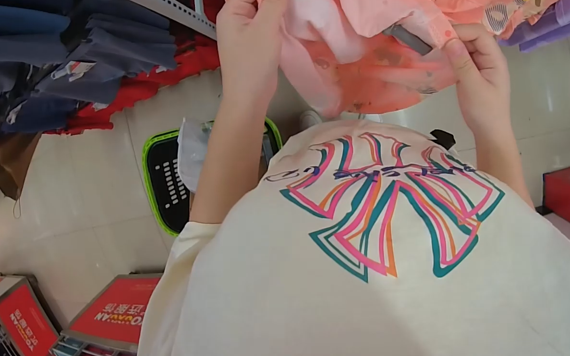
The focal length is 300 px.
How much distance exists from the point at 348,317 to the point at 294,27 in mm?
218

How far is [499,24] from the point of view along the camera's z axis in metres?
0.314

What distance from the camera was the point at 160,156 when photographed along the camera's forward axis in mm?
1051

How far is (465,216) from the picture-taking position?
17.0 centimetres

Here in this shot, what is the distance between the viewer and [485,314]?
0.423 ft

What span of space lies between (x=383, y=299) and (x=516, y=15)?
1.446 feet

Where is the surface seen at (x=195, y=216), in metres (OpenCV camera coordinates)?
(-0.097, 0.040, 0.305)

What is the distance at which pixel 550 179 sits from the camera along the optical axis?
1.064 meters

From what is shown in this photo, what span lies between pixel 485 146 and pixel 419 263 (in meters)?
0.180

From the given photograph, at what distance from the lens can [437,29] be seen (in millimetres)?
196

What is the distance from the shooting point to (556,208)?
1012 mm

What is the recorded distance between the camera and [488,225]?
16.3cm

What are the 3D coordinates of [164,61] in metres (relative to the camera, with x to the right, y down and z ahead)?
(-0.337, -0.305, 0.706)

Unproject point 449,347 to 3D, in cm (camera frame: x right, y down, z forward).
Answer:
(8.3, 9.3, 12.1)

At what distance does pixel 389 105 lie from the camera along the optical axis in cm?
49.5

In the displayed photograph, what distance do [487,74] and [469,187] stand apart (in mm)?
109
